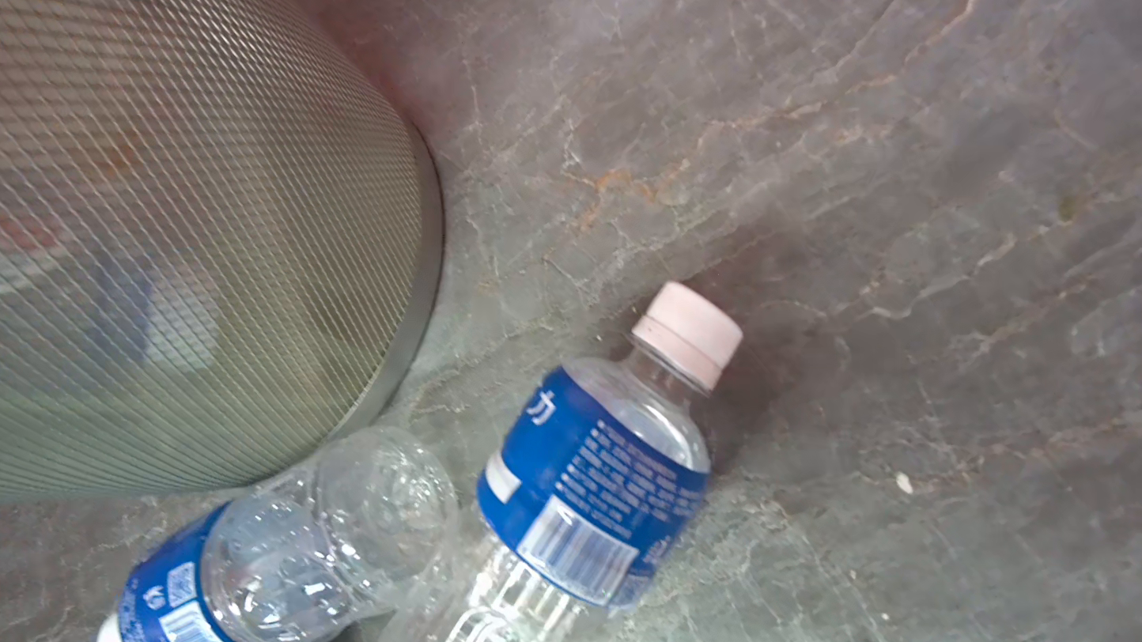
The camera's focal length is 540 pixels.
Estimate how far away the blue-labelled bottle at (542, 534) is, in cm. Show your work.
True size: about 5.6 cm
Edges: (477, 494), (640, 596)
Size in pixels = sqrt((640 - 477)^2 + (596 - 494)^2) = 192 px
Depth = focal length * true size / size in pixels = 540 * 5.6 / 192 = 15.8 cm
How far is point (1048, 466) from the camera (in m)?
0.162
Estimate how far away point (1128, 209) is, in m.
0.166
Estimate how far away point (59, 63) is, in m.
0.134
